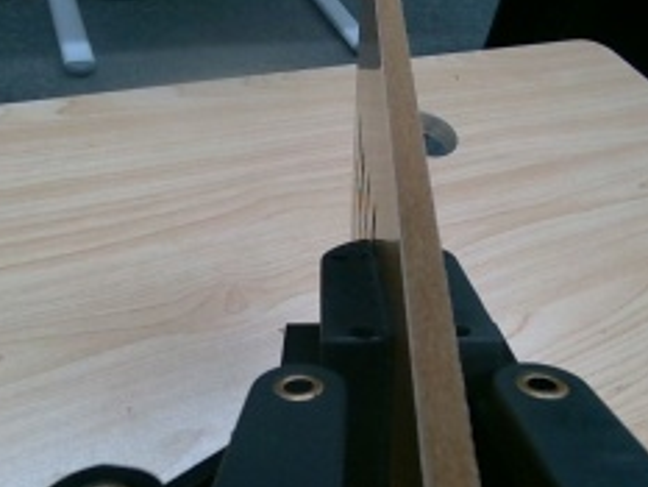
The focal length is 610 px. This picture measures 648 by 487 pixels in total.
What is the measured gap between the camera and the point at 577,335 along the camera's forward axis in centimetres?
31.9

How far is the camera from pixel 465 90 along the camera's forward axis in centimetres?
46.0

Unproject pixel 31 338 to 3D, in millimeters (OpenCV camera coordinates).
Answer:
(-128, 41, 262)

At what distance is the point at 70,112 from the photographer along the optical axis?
36.4cm

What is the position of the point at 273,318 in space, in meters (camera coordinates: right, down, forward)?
(-0.024, 0.036, 0.292)

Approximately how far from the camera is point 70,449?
234 mm

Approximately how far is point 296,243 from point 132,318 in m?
0.095

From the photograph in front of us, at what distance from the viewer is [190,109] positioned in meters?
0.385

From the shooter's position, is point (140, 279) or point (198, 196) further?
point (198, 196)

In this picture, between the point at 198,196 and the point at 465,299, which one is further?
the point at 198,196

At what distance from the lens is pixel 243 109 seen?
39.5cm

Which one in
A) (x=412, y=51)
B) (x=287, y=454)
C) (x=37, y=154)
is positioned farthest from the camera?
(x=412, y=51)

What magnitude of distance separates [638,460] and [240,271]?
0.850 feet

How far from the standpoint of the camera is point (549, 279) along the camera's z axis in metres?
0.342

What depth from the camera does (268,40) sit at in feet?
5.267

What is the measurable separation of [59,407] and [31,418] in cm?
1.1

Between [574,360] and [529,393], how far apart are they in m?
0.262

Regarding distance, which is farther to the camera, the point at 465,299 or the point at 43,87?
the point at 43,87

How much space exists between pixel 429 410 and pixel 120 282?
250 mm

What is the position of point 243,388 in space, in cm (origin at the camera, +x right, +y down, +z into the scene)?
(-3.6, 6.4, 26.5)

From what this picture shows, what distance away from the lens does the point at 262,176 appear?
357 millimetres

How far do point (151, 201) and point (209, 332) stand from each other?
89 millimetres

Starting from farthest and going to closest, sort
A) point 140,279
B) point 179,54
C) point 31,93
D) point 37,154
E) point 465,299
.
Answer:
point 179,54, point 31,93, point 37,154, point 140,279, point 465,299
